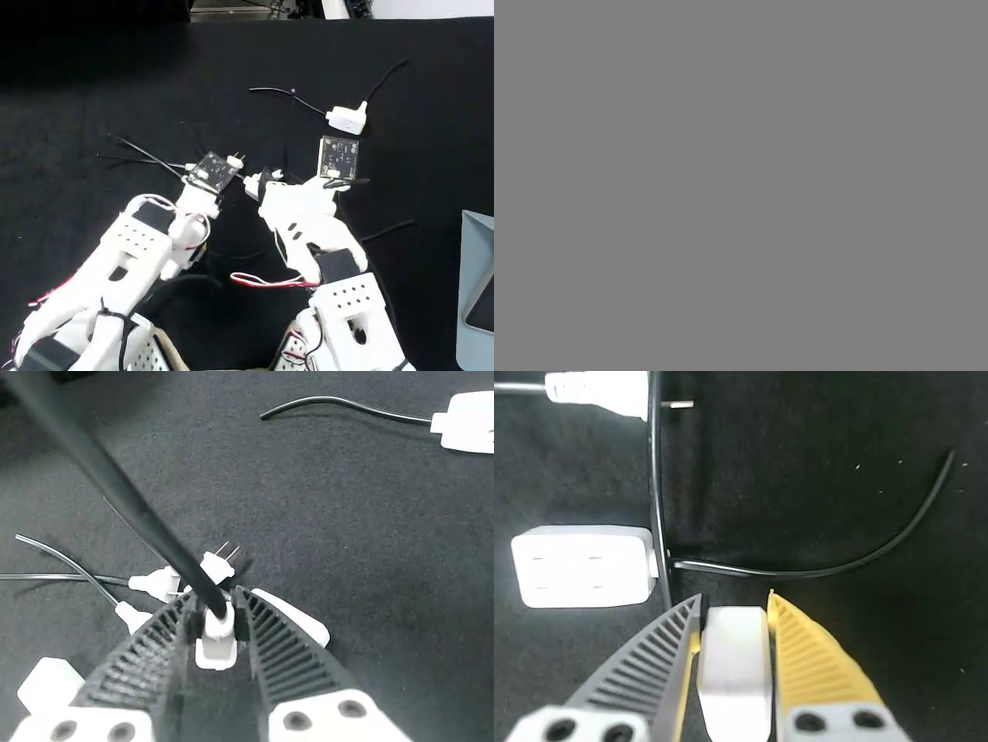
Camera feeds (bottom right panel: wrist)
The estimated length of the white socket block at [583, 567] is five centimetres.
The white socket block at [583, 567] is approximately three centimetres in width.
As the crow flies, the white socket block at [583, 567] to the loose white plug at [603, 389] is six centimetres.
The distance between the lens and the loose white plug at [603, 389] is thirteen centimetres.
